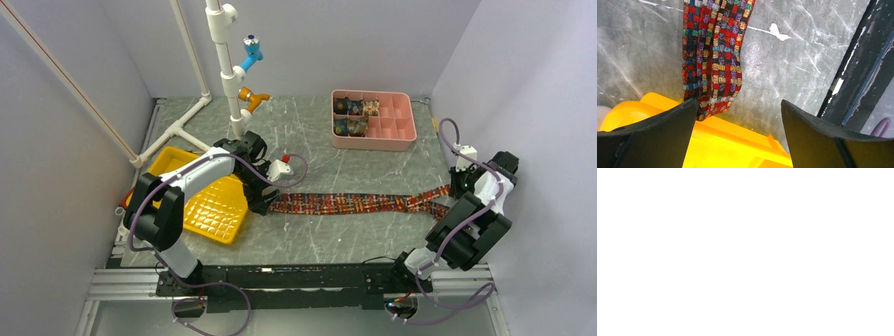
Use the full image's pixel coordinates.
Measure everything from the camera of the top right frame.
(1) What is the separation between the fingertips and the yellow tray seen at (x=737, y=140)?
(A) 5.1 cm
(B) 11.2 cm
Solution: A
